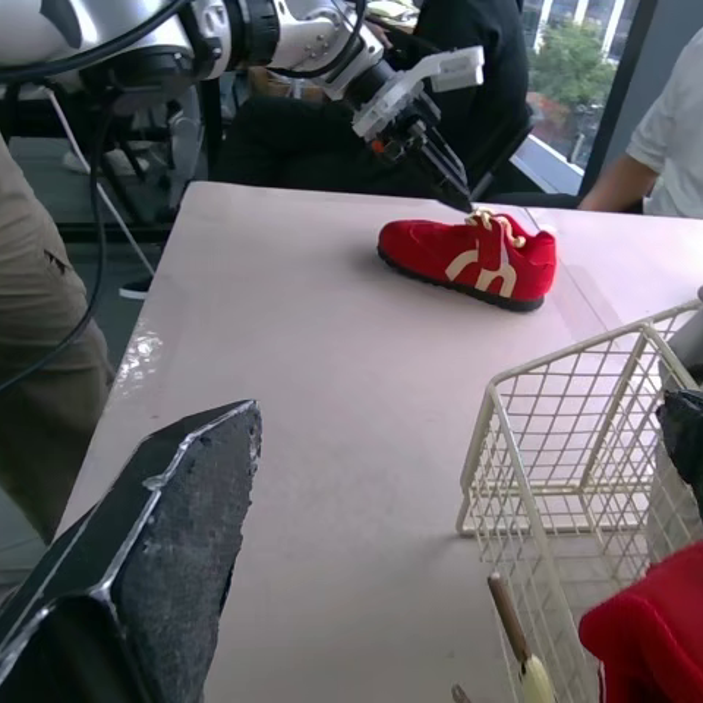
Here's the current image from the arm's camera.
the basket @ (x=563, y=484) is the destination; in depth from the camera, the small red shoe goes closer
Looking at the image, the small red shoe is positioned relative to the basket @ (x=563, y=484) in this vertical direction: up.
